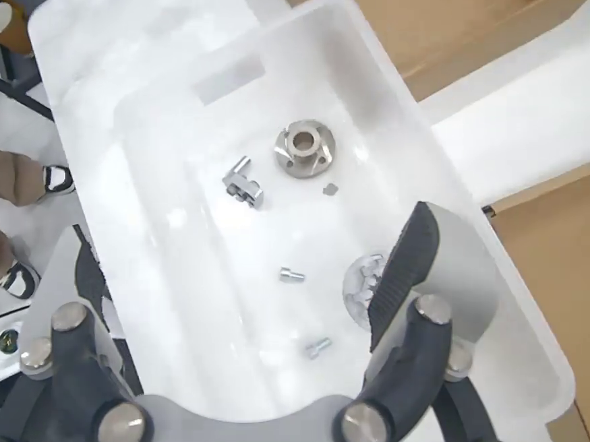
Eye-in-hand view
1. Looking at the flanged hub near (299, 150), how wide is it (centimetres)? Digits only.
5.7
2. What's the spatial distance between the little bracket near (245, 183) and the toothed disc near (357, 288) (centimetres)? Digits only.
13.8
